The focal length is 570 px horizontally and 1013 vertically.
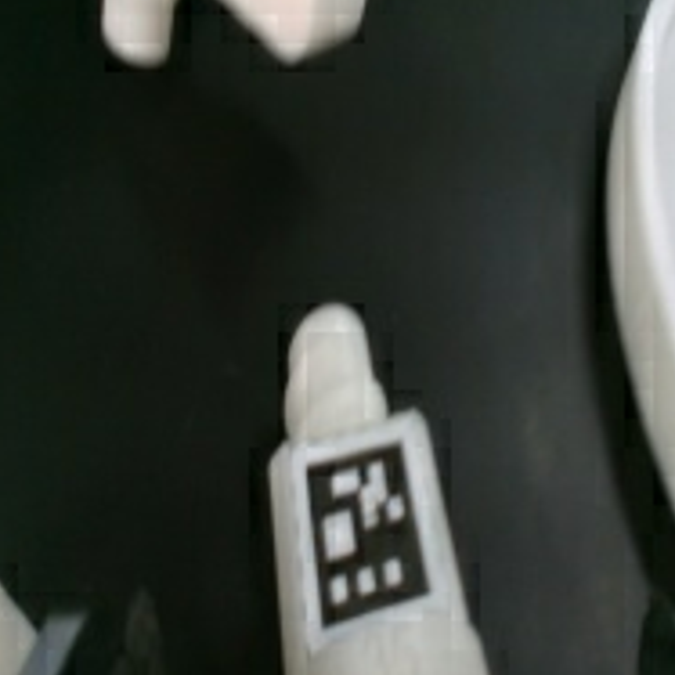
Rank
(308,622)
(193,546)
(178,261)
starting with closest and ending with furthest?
(308,622) < (193,546) < (178,261)

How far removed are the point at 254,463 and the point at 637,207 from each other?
0.368 feet

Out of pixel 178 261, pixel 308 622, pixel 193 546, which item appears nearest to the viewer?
pixel 308 622

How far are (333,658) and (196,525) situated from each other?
0.193 feet

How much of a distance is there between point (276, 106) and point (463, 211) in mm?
63

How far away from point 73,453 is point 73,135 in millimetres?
62

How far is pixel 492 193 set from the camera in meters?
0.177

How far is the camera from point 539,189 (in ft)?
0.585

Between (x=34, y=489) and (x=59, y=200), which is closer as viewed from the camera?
(x=34, y=489)

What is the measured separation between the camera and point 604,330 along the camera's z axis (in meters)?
0.162

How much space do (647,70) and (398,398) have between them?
0.099 metres

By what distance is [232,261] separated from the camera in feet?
0.544

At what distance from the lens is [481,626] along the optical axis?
13.4 centimetres

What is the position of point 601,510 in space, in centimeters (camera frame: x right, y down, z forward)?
(6.8, 2.5, 14.4)

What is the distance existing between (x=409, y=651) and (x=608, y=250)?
11.5cm

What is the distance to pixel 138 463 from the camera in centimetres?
14.5

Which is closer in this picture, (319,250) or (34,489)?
(34,489)

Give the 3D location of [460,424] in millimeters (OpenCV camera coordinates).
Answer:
(33, 13, 152)

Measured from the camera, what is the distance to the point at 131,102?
18.3 centimetres

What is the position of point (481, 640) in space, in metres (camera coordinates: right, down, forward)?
(0.034, 0.041, 0.133)

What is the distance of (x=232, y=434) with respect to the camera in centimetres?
14.8

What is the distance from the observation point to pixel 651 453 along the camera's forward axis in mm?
150

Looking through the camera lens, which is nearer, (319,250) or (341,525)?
(341,525)
